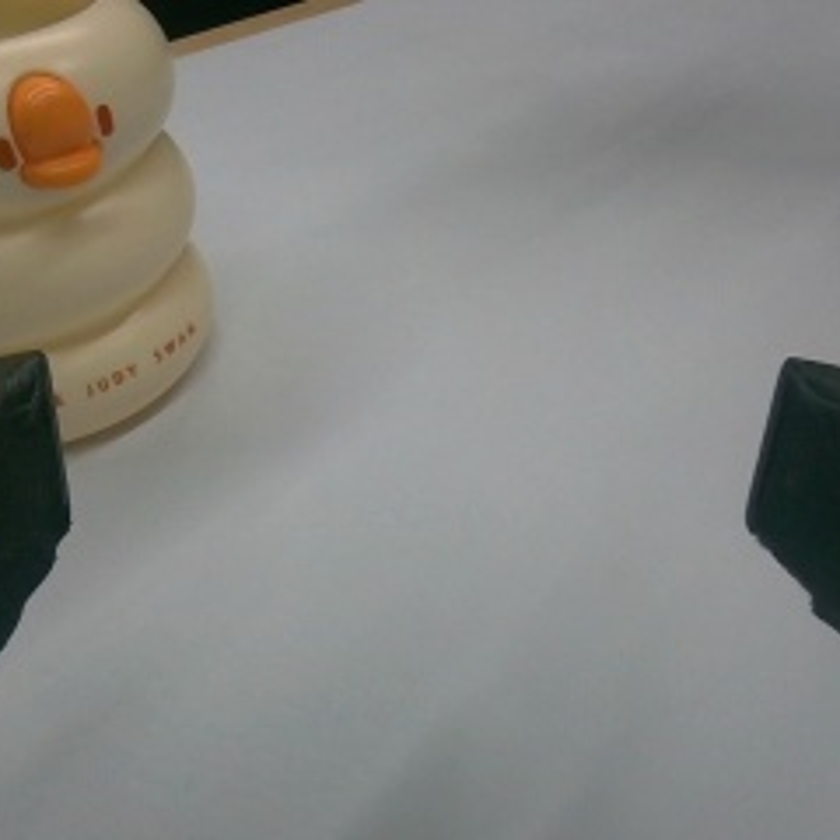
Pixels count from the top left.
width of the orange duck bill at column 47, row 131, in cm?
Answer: 1.7 centimeters
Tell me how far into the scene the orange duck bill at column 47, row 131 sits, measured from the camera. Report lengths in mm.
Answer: 152 millimeters
